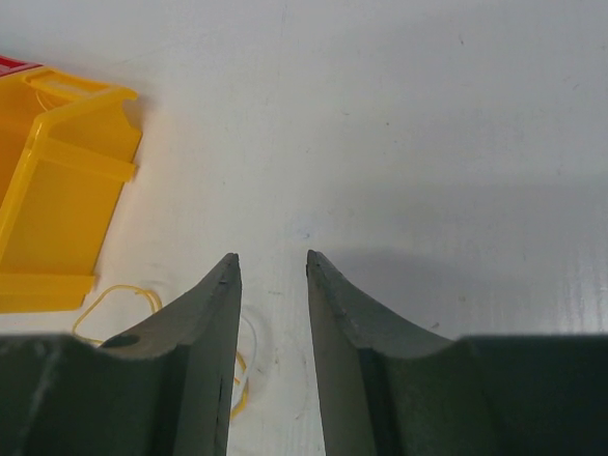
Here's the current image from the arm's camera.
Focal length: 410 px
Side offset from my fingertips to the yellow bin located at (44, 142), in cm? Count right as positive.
-13.6

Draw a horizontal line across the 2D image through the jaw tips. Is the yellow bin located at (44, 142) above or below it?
above

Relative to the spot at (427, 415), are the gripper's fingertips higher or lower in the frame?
higher

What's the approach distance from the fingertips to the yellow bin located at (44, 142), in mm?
101

